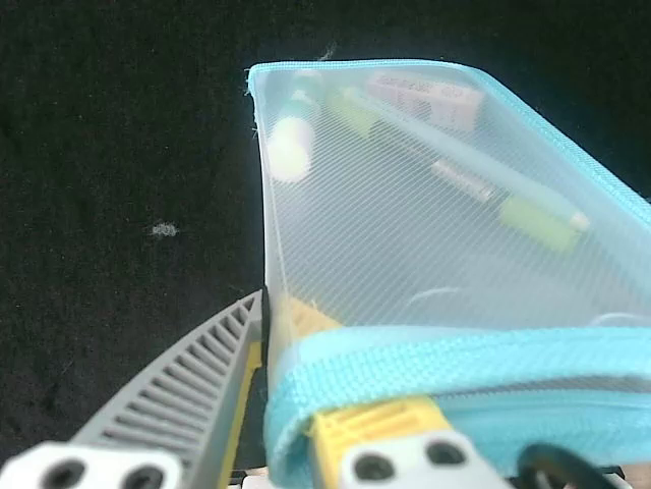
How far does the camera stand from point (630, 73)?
0.898 feet

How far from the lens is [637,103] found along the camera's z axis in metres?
0.275

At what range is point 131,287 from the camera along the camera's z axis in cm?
26.9

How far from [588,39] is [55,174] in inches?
12.53

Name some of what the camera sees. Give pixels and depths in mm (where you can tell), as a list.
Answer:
- white tube (289, 143)
- pink eraser (422, 94): 257 mm
- green marker (535, 219)

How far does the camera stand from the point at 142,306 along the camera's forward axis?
0.269 meters

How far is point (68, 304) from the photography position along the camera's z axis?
0.878ft

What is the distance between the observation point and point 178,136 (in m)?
0.266

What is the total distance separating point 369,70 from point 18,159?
0.670 feet

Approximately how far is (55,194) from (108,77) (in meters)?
0.072

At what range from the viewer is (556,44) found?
0.271 m

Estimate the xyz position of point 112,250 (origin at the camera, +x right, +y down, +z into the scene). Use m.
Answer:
(-0.115, 0.007, 0.267)

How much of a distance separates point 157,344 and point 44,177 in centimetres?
11.4

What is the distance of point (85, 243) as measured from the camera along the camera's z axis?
0.874 ft

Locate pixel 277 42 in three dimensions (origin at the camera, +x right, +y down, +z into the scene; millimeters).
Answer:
(-21, -112, 266)
